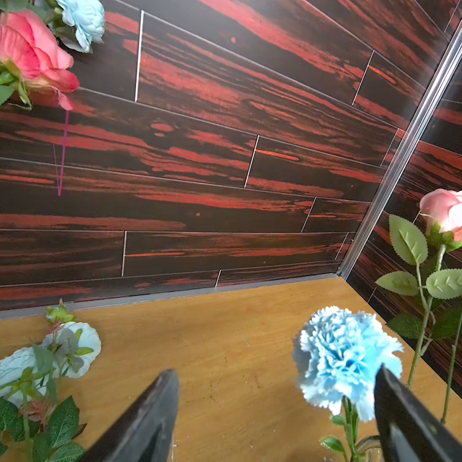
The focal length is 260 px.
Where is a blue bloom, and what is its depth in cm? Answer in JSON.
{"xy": [90, 16], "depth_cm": 28.1}
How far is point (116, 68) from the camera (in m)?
0.360
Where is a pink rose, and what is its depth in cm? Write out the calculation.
Position in the image: (26, 49)
Opposite edges: (20, 77), (56, 42)
Size in pixels = √((56 − 20)² + (77 − 42)²) = 50 px
Real size ≈ 4.6 cm
Depth = focal length × real size / size in pixels = 260 × 4.6 / 50 = 23.9 cm
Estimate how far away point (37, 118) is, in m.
0.346
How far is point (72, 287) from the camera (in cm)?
48.9
